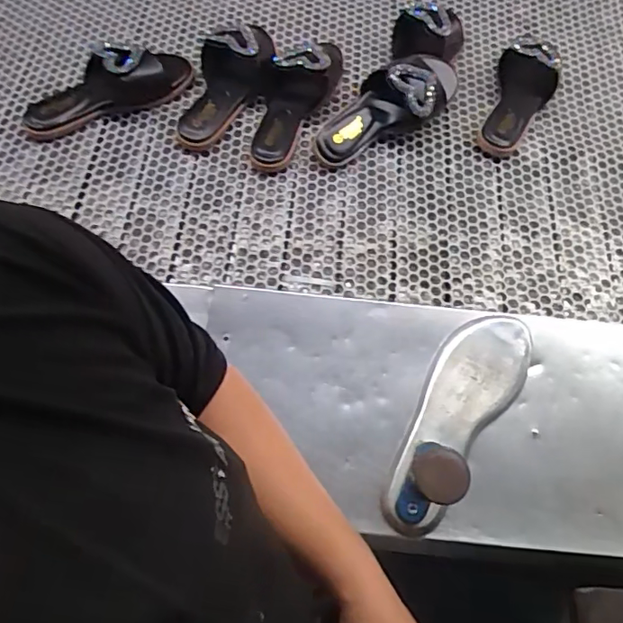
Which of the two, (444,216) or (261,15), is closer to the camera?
(444,216)

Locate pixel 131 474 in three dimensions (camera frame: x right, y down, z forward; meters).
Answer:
(-0.084, 0.076, 0.256)

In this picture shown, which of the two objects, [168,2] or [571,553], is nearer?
[571,553]

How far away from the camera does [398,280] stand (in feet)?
2.182

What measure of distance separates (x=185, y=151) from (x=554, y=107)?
1.741 feet

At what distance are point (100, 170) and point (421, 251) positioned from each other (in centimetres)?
43.5

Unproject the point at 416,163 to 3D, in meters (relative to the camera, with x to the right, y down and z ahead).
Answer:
(0.144, -0.204, 0.757)

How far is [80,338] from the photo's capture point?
0.852ft

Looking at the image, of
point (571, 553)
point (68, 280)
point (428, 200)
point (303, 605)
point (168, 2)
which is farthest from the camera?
point (168, 2)

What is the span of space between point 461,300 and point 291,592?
387mm

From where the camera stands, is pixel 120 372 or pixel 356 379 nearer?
pixel 120 372

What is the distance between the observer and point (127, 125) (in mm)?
755

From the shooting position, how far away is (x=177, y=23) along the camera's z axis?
0.992 meters

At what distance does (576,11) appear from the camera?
90.4 cm

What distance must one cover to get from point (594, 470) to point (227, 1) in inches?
38.94

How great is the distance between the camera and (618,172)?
760 mm

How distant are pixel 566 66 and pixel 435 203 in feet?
1.175

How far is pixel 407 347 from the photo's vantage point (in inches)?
23.47

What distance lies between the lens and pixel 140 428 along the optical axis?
27.0 centimetres

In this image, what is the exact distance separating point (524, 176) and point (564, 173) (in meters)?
0.060

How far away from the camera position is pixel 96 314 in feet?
0.893

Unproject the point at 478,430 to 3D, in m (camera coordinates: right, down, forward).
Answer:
(0.169, 0.121, 0.556)

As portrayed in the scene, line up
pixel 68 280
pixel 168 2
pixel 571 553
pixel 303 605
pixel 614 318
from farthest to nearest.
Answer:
pixel 168 2
pixel 614 318
pixel 571 553
pixel 303 605
pixel 68 280
